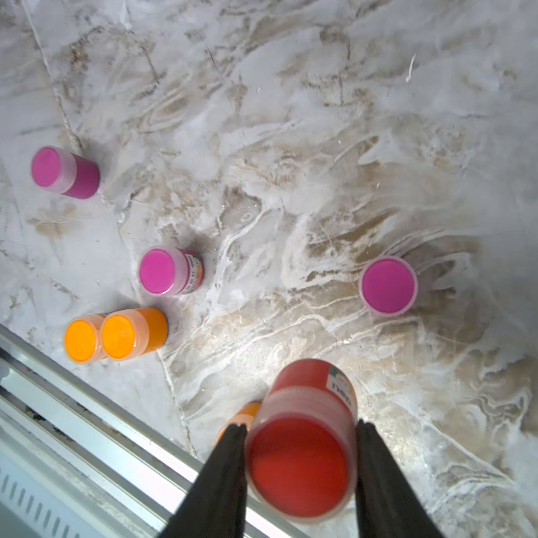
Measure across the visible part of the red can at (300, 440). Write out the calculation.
Real size ~ 3.0 cm
Opposite edges: (246, 439), (355, 441)
Size in pixels = sqrt((355 - 246)**2 + (441 - 439)**2) = 109 px
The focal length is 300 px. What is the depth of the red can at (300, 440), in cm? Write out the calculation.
Distance from the camera = focal length * real size / size in pixels = 300 * 3.0 / 109 = 8.3 cm
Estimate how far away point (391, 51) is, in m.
0.209
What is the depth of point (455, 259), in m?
0.195
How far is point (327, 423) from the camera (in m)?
0.082
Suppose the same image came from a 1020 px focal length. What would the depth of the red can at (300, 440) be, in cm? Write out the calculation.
Distance from the camera = focal length * real size / size in pixels = 1020 * 3.0 / 109 = 28.1 cm
